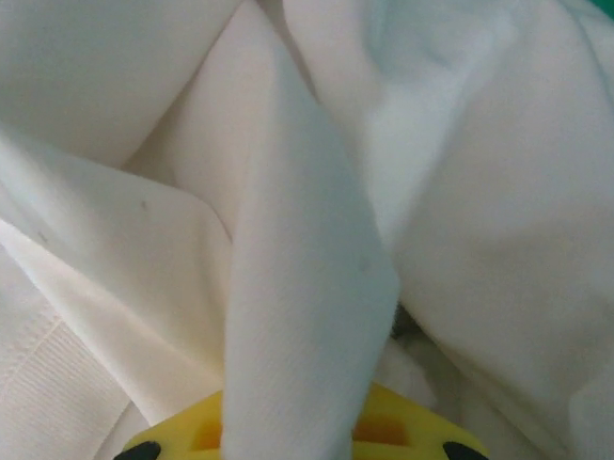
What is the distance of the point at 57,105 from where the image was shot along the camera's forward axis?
10.3cm

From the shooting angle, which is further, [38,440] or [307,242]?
[38,440]

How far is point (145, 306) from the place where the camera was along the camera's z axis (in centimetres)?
9.6

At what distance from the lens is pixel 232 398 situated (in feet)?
0.220

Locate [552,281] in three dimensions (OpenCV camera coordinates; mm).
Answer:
(61, 13, 104)

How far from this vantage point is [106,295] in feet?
0.314

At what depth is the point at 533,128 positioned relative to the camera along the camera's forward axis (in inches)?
4.34

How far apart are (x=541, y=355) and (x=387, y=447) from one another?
0.063m

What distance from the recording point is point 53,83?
0.100 metres

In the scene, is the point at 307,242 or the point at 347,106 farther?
the point at 347,106

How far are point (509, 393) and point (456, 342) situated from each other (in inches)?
0.72

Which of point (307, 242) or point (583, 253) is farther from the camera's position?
point (583, 253)

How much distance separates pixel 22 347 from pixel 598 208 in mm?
154

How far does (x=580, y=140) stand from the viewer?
0.107m

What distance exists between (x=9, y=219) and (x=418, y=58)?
0.369 ft

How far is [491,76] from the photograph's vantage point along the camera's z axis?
11.2cm

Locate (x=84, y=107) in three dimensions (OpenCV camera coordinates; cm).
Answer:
(-5.8, -3.2, 10.7)

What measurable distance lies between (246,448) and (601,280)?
3.59 inches

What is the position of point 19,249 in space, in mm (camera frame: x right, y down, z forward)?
(-73, 5, 103)

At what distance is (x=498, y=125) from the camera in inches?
4.36

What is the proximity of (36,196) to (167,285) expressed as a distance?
36mm
